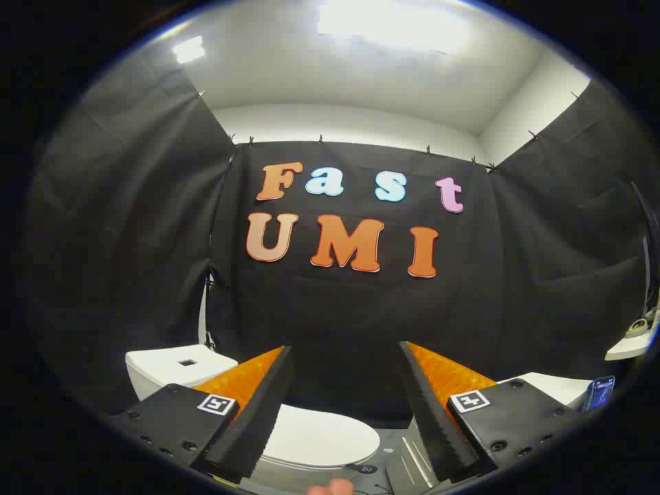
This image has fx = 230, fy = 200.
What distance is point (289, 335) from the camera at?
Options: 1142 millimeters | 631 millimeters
1142 millimeters
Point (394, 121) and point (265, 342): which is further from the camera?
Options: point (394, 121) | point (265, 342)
point (394, 121)
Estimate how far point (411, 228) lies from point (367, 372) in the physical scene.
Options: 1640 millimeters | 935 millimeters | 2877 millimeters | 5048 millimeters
935 millimeters
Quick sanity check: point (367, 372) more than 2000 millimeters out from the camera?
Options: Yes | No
No
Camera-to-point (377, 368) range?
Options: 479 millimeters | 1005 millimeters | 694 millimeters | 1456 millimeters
1005 millimeters
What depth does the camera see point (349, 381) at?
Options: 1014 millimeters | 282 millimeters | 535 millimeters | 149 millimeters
1014 millimeters
